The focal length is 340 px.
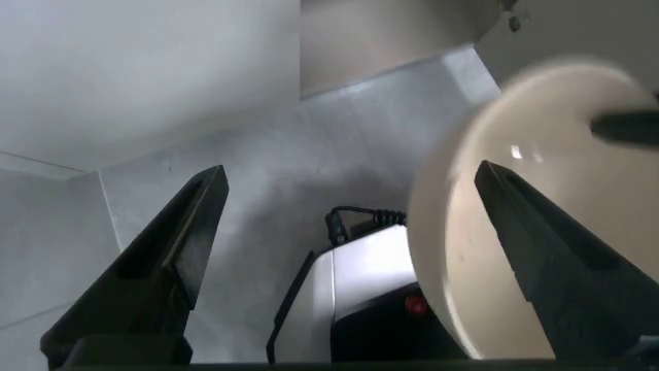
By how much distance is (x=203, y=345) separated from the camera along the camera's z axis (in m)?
0.666

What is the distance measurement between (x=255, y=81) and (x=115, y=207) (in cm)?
42.3

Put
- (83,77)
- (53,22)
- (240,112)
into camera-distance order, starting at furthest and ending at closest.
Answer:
(240,112), (83,77), (53,22)

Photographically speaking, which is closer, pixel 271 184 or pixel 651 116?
pixel 651 116

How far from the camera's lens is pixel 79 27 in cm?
25.9

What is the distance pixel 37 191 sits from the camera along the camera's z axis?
492 mm

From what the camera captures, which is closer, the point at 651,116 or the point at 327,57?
the point at 651,116

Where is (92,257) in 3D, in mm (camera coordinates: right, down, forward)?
(-405, 117, 570)

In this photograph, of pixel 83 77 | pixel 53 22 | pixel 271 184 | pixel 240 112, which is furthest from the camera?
pixel 271 184

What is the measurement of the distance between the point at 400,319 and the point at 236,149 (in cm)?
46.0

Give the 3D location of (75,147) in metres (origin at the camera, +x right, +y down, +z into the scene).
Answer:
(-0.344, -0.056, 0.452)

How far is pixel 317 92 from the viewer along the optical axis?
0.596 meters

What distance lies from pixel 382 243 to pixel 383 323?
0.369 ft

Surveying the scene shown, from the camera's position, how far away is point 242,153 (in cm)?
70.6

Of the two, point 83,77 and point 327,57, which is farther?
point 327,57

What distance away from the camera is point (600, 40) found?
421 millimetres

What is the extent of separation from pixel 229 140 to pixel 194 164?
0.086 m

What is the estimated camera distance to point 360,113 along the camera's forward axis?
2.449 feet

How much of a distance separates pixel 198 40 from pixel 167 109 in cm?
14.7

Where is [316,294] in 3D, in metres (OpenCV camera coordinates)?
(-0.016, 0.147, 0.469)

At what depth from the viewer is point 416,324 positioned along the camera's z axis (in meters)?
0.479

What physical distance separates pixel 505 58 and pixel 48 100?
2.109 ft

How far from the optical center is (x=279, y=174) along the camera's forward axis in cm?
71.4
